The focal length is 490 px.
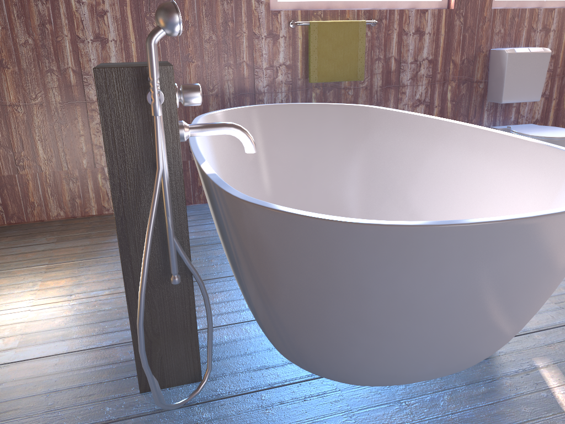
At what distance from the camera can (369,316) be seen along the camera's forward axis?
1166mm

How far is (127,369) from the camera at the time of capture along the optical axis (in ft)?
5.26

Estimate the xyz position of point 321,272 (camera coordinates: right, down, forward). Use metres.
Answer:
(0.09, 0.14, 1.12)

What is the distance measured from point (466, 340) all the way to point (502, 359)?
450mm

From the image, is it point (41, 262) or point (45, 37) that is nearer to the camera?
point (41, 262)

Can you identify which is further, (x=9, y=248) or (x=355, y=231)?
(x=9, y=248)

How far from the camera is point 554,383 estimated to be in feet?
4.90

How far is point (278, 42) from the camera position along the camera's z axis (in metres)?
3.01

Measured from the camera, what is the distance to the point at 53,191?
294 centimetres

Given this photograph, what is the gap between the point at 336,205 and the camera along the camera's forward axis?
8.91ft

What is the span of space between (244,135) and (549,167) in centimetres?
102

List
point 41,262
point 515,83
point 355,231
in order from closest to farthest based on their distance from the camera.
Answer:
1. point 355,231
2. point 41,262
3. point 515,83

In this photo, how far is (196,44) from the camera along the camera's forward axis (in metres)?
2.89

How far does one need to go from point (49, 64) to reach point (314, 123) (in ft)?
4.96

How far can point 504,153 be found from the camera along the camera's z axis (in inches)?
72.1

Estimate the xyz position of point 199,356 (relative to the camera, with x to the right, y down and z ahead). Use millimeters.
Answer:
(-256, 444, 1506)

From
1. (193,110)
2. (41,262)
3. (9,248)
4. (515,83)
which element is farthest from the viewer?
(515,83)

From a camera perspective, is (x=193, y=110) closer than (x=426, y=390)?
No

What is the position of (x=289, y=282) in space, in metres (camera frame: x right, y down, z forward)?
(0.02, 0.18, 1.21)

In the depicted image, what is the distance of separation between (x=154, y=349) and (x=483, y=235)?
98cm

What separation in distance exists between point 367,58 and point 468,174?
1474 millimetres

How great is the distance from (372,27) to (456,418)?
2.50 meters

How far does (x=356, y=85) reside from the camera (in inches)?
127
